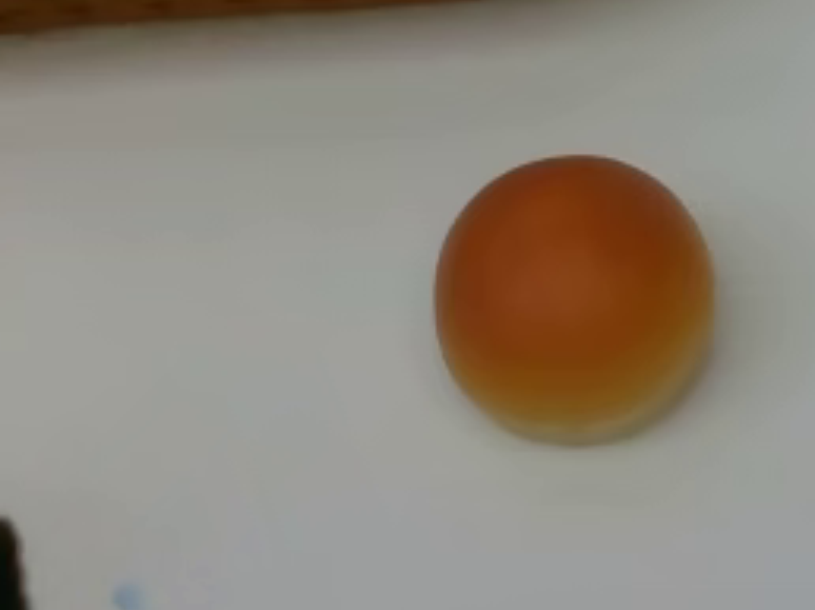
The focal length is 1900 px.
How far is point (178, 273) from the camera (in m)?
0.489
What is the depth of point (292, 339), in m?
0.470
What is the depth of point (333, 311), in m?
0.474
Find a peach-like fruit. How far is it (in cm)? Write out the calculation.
Position in the image: (573, 298)
Opposite edges: (573, 156), (573, 440)
Apparent size = 440 - 156 = 284 px
Actual size ≈ 6.5 cm
Depth = focal length * actual size / apparent size = 1900 * 6.5 / 284 = 43.5 cm
